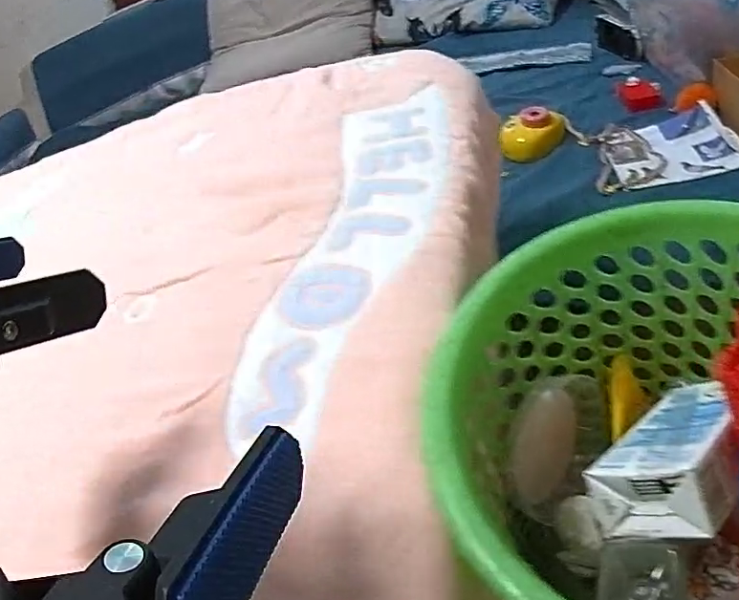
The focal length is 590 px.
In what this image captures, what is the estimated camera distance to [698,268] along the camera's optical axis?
317 millimetres

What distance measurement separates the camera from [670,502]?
0.779ft

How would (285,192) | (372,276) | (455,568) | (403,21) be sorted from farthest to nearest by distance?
(403,21)
(285,192)
(372,276)
(455,568)

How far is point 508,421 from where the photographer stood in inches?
12.25

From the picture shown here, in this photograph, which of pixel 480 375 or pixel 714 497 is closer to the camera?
pixel 714 497

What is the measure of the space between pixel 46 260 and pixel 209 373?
30.3 centimetres

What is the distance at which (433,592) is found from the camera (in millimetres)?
194

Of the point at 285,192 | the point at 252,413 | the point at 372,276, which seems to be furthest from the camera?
the point at 285,192

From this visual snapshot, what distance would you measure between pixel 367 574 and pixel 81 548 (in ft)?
0.498

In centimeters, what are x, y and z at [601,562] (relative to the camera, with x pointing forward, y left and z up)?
(25.5, -10.8, -13.2)

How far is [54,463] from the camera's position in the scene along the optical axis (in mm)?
300

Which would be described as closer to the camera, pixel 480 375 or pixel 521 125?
pixel 480 375

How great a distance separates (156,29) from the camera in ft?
6.340

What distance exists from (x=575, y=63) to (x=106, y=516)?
1.308 metres

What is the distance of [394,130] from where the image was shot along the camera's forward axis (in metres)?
0.483

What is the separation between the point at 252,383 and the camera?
30.3 centimetres

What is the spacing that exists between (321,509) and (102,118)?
229.1 centimetres

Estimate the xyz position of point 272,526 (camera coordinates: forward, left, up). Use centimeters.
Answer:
(10.5, 2.0, -4.2)

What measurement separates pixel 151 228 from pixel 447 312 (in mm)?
294

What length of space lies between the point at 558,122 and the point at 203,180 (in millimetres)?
693

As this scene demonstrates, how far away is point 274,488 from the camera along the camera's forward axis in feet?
0.358

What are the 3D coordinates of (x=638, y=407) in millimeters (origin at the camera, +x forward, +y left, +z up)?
(342, -167, -71)

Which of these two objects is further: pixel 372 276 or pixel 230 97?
pixel 230 97
